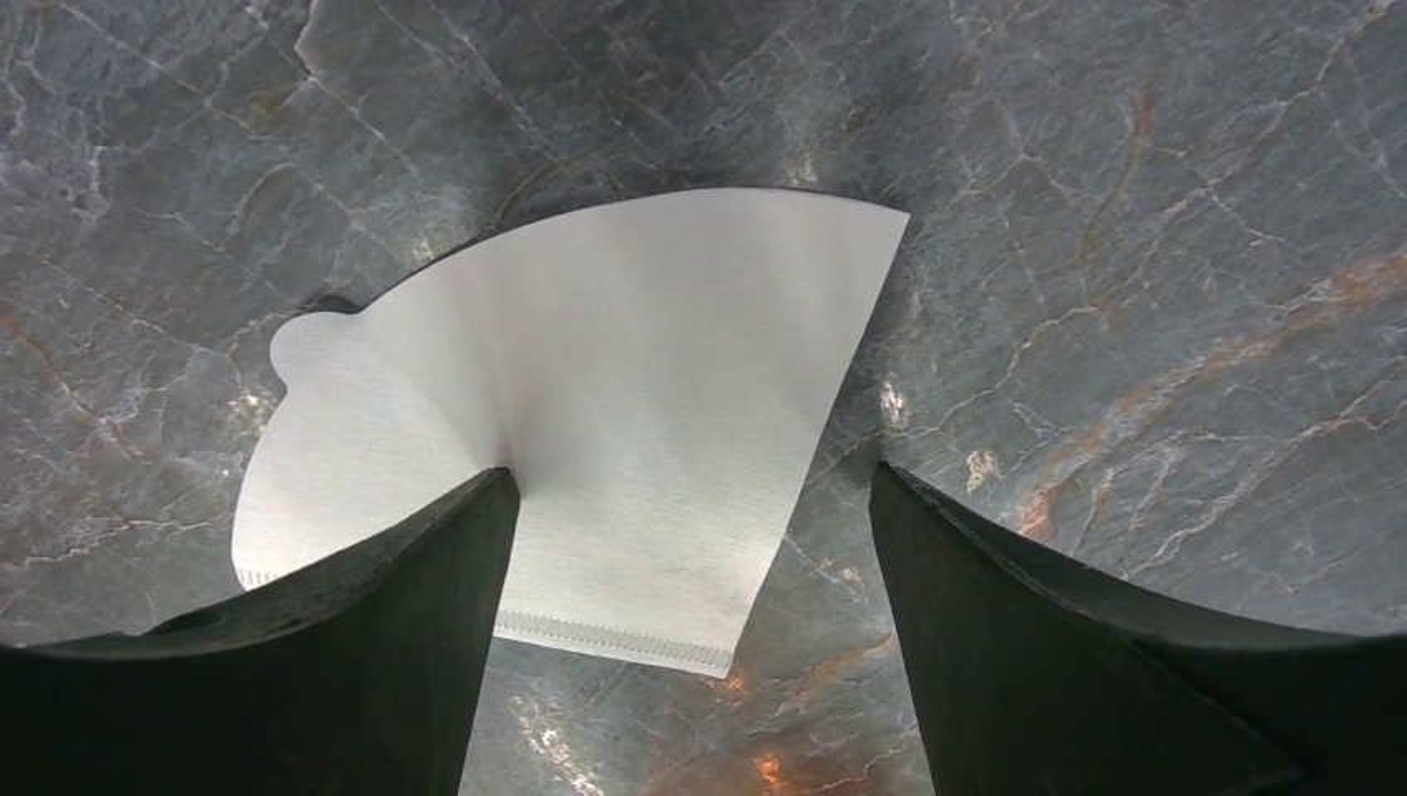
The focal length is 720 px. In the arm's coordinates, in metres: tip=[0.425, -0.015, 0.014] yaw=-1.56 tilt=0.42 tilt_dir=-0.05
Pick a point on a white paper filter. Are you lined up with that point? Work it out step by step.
White paper filter: at (613, 355)
Going straight down, the gripper lands at: (690, 475)
Offset right in the image ≈ -0.015 m
Offset up in the image ≈ 0.028 m
Image right, in the arm's axes = (cos(yaw), sin(yaw)) = (cos(-1.56), sin(-1.56)) = (0.011, -1.000)
Image up, in the arm's axes = (-sin(yaw), cos(yaw)) = (1.000, 0.011)
Move = offset right × image right + offset up × image up = -0.015 × (0.011, -1.000) + 0.028 × (1.000, 0.011) = (0.028, 0.015) m
Goal = tip + move = (0.425, -0.015) + (0.028, 0.015) = (0.453, 0.000) m
Length of the move = √(0.028² + 0.015²) = 0.032 m
Lined up (within 0.02 m)? 0.032 ≥ 0.02, so no
